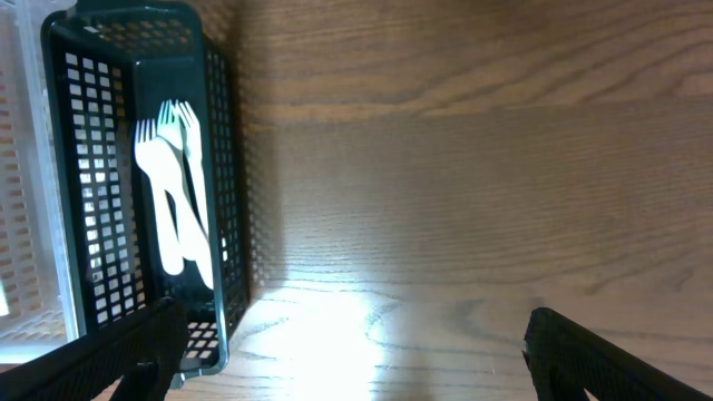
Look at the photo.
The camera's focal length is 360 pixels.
Input: quick q: the spot at pixel 505,381 under 17cm from the cam?
A: Yes
B: No
Output: B: No
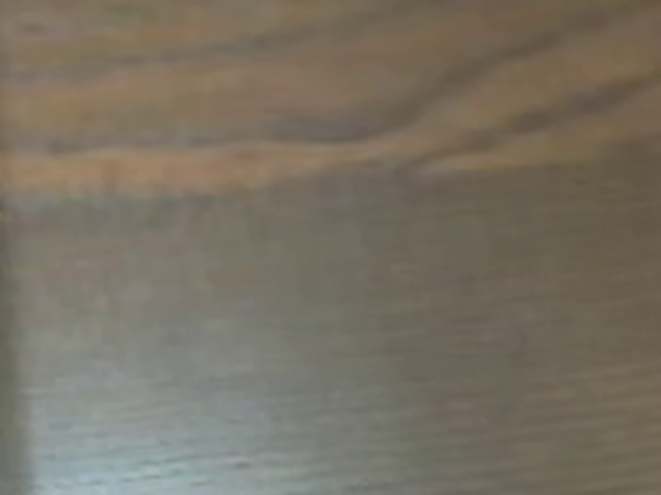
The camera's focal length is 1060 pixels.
Input: quick q: the spot at pixel 542,223 under 70cm from the cam?
A: No
B: Yes
Output: B: Yes
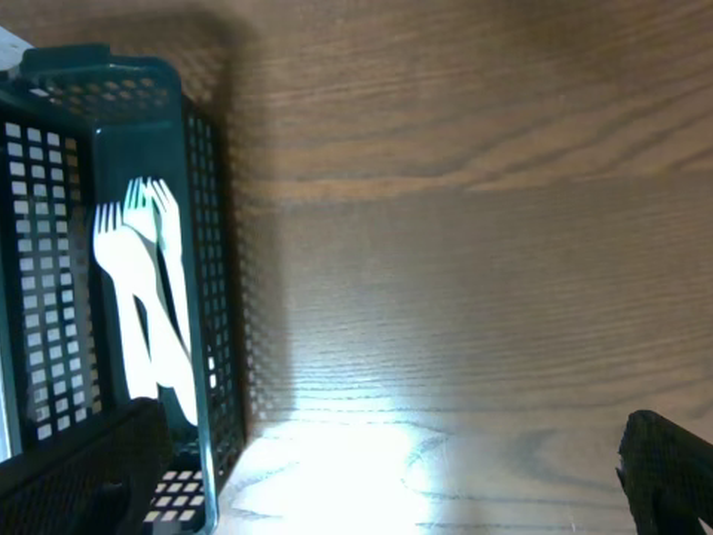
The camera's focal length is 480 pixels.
Input: quick q: the spot at pixel 534,495 under 87cm from the cam?
A: Yes
B: No
Output: A: Yes
